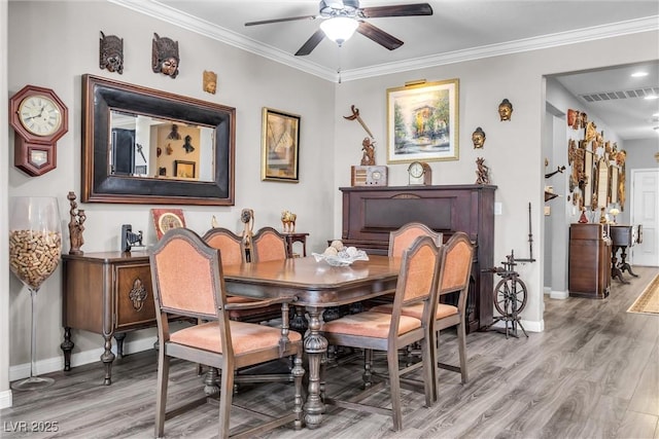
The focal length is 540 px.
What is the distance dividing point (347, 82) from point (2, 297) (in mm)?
4351

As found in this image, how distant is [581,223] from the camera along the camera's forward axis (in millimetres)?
7141

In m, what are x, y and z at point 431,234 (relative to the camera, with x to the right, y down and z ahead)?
(0.78, 0.12, 4.11)

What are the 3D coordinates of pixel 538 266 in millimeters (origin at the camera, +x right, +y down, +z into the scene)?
(1972, 448, 5094)

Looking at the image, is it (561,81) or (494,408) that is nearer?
(494,408)

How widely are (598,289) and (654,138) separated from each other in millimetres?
5828

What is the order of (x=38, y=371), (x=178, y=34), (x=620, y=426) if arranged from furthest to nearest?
(x=178, y=34), (x=38, y=371), (x=620, y=426)

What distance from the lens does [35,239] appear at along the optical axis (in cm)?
325

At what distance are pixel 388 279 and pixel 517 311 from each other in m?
2.37

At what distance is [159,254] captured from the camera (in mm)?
2553

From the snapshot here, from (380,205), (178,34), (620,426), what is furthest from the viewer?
(380,205)

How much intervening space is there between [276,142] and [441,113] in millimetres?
1722

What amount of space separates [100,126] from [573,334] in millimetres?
4363

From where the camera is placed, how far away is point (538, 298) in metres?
5.08

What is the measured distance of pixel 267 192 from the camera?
5359 mm

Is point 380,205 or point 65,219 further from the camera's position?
point 380,205

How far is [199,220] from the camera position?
183 inches

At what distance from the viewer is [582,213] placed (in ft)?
24.5

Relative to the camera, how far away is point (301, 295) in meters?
2.62

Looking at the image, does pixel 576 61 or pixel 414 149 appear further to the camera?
pixel 414 149

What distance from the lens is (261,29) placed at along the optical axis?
4.73 meters

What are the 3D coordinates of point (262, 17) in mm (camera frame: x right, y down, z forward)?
(-560, -1676, 4473)

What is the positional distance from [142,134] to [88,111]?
467mm
